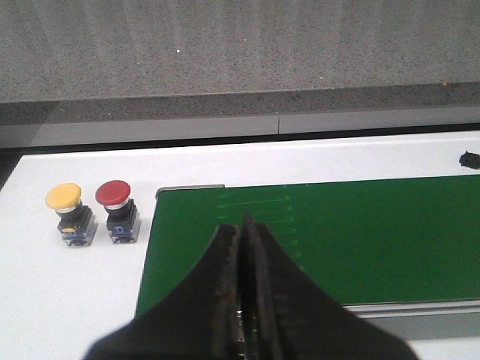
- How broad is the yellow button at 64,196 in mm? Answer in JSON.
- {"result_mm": 36}
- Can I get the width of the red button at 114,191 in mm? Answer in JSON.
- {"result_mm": 38}
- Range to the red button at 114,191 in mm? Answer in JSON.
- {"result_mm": 418}
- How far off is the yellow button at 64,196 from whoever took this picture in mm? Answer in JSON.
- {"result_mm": 414}
